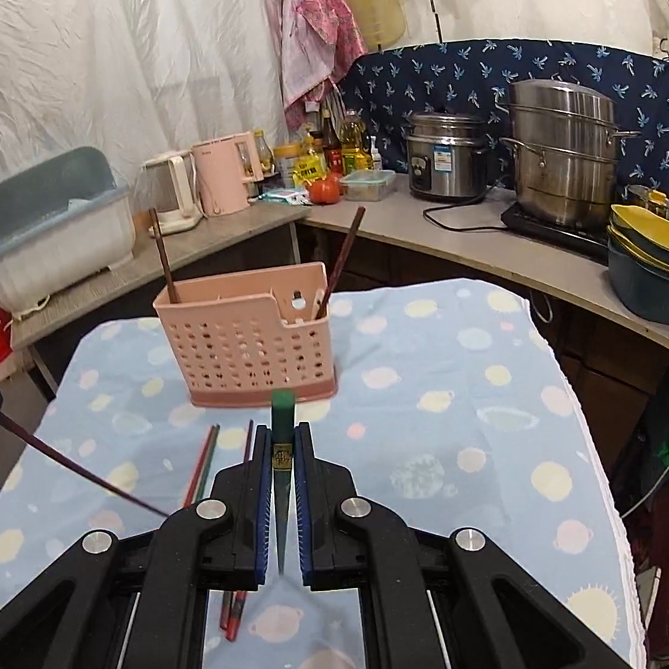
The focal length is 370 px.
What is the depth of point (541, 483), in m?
0.267
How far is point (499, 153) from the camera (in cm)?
94.9
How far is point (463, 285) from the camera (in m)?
0.543
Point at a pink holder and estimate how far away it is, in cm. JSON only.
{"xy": [249, 352], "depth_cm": 39.9}
